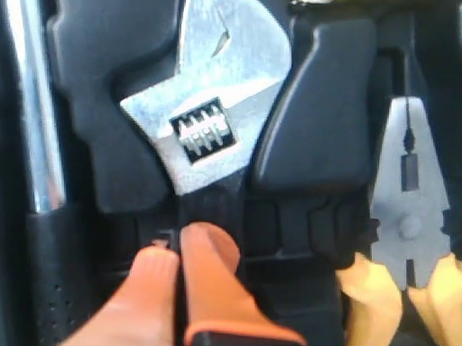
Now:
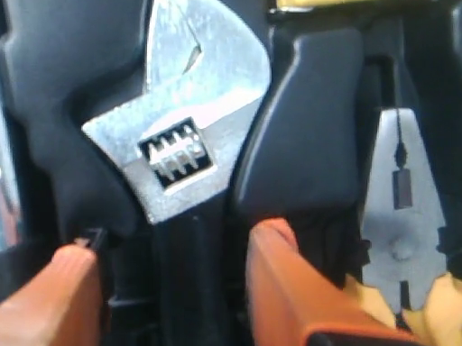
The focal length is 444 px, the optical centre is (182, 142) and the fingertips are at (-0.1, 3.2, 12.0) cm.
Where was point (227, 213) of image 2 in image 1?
[248, 188]
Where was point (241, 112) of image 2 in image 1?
[263, 94]
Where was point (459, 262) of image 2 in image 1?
out of view
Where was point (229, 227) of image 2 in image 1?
[250, 201]
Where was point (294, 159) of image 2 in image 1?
[311, 140]
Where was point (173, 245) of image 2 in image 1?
[197, 216]
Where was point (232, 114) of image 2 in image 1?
[255, 96]
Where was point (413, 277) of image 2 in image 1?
[418, 256]
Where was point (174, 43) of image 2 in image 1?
[205, 29]
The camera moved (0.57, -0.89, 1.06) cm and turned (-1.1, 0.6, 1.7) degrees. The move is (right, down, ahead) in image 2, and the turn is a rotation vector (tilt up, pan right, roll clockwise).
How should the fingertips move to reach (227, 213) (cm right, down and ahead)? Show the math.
Same point in image 1: (248, 188)
Lens distortion: small
With the camera's turn undone = (248, 188) rotated by (1.1, -0.6, -1.7) degrees = (244, 177)
Parallax in y = 177 - 213 = -36 px
Pixels from centre = 177 - 142 = 35 px
Depth = (focal length · move down - pixels from centre · move ahead) / parallax = (444 · (-0.89) - 35 · 1.06) / (-36) = (-395.16 - 37.1) / (-36) = -432.26 / (-36) = 12.0 cm
Right of the camera = (x - centre x) · depth / focal length = (227 - 182) · 12.0 / 444 = 1.2 cm
Down from the camera = (y - centre y) · depth / focal length = (213 - 142) · 12.0 / 444 = 1.9 cm
Offset = (right, down, depth) - fingertips = (1.2, 1.9, 12.0) - (-0.1, 3.2, 12.0) = (1.3, -1.3, 0.0) cm
Between the fingers? maybe
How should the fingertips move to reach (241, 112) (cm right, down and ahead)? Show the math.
Same point in image 1: (263, 94)
Lens distortion: small
With the camera's turn undone = (263, 94) rotated by (1.1, -0.6, -1.7) degrees = (257, 83)
Parallax in y = 83 - 112 = -29 px
Pixels from centre = 83 - 142 = -59 px
Depth = (focal length · move down - pixels from centre · move ahead) / parallax = (444 · (-0.89) - (-59) · 1.06) / (-29) = (-395.16 - (-62.54)) / (-29) = -332.62 / (-29) = 11.5 cm
Right of the camera = (x - centre x) · depth / focal length = (241 - 182) · 11.5 / 444 = 1.5 cm
Down from the camera = (y - centre y) · depth / focal length = (112 - 142) · 11.5 / 444 = -0.8 cm
Offset = (right, down, depth) - fingertips = (1.5, -0.8, 11.5) - (-0.1, 3.2, 12.0) = (1.6, -4.0, -0.5) cm
Between the fingers? no
